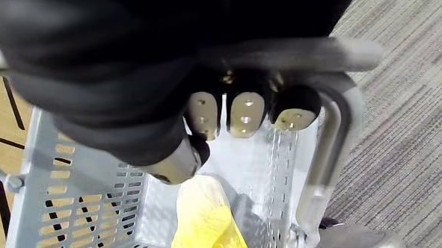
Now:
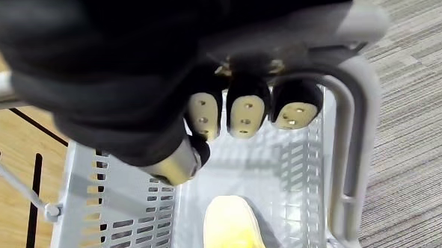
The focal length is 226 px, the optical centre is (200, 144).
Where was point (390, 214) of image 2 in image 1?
[372, 118]
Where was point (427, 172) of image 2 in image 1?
[393, 73]
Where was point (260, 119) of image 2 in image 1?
on the gripper
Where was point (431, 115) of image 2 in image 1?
[383, 22]
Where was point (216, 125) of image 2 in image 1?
on the gripper
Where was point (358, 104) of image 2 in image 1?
on the gripper
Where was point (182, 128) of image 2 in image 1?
on the gripper
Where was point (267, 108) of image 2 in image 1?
on the gripper
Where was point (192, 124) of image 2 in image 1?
on the gripper
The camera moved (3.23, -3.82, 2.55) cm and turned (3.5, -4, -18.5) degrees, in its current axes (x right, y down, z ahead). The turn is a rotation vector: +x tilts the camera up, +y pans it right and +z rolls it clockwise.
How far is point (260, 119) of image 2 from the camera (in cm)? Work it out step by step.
In image 1: it moves with the camera, so can't triangulate
Estimated depth ~ 9.0 cm
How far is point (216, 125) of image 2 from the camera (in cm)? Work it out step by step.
In image 1: it moves with the camera, so can't triangulate
Estimated depth ~ 10.1 cm
